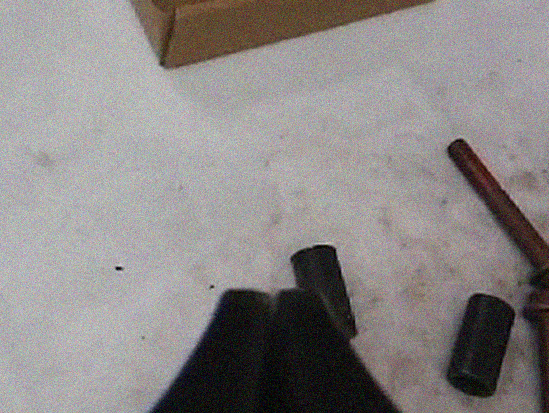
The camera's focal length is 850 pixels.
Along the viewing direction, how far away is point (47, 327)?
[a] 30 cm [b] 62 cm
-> a
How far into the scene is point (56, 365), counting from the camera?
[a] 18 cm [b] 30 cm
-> b
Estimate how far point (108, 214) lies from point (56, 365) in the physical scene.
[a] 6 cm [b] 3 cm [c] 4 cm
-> a
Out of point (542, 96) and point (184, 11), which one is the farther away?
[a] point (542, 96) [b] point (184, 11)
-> a
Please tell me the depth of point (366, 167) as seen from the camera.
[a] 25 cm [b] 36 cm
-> b
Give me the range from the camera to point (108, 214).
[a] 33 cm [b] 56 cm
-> a
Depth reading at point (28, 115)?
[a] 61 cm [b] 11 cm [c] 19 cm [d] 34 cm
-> d
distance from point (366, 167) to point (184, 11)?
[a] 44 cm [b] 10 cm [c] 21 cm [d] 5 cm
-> b
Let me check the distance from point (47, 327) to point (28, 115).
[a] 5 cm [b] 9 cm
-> b
